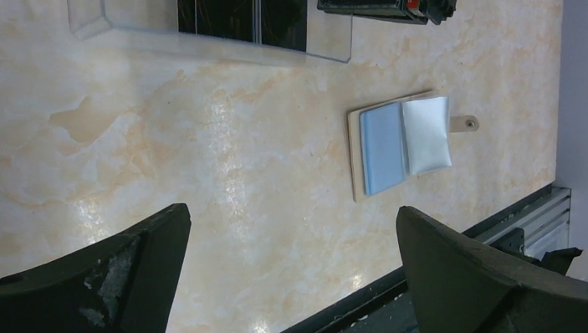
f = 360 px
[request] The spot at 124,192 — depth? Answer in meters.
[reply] 0.274 m
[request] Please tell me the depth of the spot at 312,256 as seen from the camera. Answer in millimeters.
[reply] 388 mm
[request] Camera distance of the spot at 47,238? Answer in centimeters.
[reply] 24.9 cm
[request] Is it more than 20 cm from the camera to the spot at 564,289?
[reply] no
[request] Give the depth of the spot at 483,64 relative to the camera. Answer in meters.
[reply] 0.527 m
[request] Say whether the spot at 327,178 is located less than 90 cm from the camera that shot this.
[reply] yes
